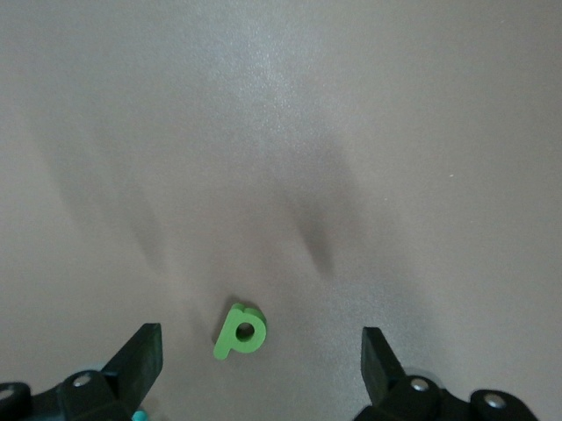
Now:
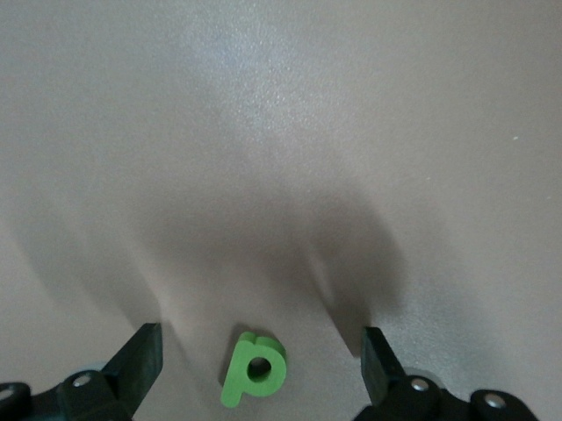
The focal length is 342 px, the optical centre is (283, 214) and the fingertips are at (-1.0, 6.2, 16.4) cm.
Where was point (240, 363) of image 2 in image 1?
[230, 326]
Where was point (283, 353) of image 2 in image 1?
[264, 322]
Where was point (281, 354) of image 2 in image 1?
[263, 322]
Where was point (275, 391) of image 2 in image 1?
[255, 350]
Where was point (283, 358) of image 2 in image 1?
[264, 325]
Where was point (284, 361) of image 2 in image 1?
[264, 327]
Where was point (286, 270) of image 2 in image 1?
[273, 258]
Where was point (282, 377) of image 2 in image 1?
[262, 339]
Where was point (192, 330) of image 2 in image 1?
[195, 298]
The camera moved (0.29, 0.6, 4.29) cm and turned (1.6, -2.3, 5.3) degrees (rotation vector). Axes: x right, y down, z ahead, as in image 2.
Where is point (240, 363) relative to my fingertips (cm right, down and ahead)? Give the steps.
Same point in image 1: (230, 326)
Lens distortion: small
Corrected for the turn = (230, 326) rotated by (-1.6, 2.3, -5.3) degrees = (255, 340)
Disparity in y = 340 - 363 = -23 px
Pixels from centre = 340 - 214 = 126 px
Depth = (focal length * move down - pixels from centre * move ahead) / disparity = (342 * 0.6 - 126 * 4.29) / (-23) = (205.2 - 540.54) / (-23) = -335.34 / (-23) = 14.6 cm
Right of the camera = (x - centre x) * depth / focal length = (240 - 283) * 14.6 / 342 = -1.8 cm
Down from the camera = (y - centre y) * depth / focal length = (363 - 214) * 14.6 / 342 = 6.4 cm
Offset = (right, down, depth) - fingertips = (-1.8, 6.4, 14.6) - (-1.0, 6.2, 16.4) = (-0.8, 0.2, -1.8) cm
If I closed now, would that point be between the fingertips? yes
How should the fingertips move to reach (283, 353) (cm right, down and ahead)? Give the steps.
Same point in image 1: (264, 322)
Lens distortion: small
Corrected for the turn = (264, 322) rotated by (-1.6, 2.3, -5.3) degrees = (288, 333)
Disparity in y = 333 - 353 = -20 px
Pixels from centre = 333 - 214 = 119 px
Depth = (focal length * move down - pixels from centre * move ahead) / disparity = (342 * 0.6 - 119 * 4.29) / (-20) = (205.2 - 510.51) / (-20) = -305.31 / (-20) = 15.3 cm
Right of the camera = (x - centre x) * depth / focal length = (283 - 283) * 15.3 / 342 = 0.0 cm
Down from the camera = (y - centre y) * depth / focal length = (353 - 214) * 15.3 / 342 = 6.2 cm
Offset = (right, down, depth) - fingertips = (0.0, 6.2, 15.3) - (-1.0, 6.2, 16.4) = (1.0, 0.0, -1.1) cm
If I closed now, would that point be between the fingertips? yes
